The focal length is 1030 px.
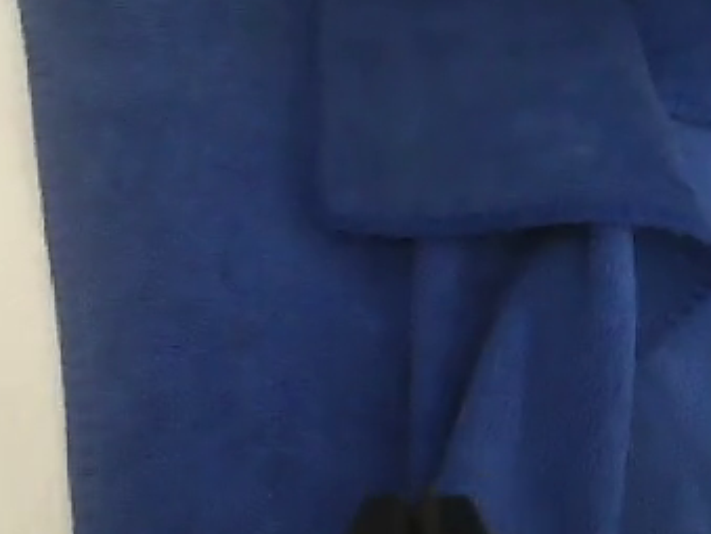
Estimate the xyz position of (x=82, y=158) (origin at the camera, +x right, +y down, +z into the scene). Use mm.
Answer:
(-64, -26, 247)

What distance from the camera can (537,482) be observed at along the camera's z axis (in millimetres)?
217

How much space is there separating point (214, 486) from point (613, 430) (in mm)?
87

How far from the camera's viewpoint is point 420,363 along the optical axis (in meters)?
0.24

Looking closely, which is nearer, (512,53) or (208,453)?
(208,453)

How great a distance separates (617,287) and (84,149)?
129mm

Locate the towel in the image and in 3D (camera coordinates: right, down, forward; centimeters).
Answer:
(256, 260), at (-2.3, -0.1, 24.3)

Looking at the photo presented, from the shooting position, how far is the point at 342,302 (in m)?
0.24

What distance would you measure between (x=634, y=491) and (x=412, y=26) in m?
0.13

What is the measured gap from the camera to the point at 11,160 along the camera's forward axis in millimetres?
248

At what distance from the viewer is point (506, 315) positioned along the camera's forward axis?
0.791 ft

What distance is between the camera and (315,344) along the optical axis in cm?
23.7

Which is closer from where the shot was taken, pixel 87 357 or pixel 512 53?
pixel 87 357

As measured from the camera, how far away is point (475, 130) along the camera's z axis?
262 millimetres

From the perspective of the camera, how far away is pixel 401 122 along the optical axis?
263 millimetres

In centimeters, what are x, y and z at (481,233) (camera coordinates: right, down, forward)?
(3.1, -0.8, 25.2)

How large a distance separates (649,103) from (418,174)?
0.212 ft
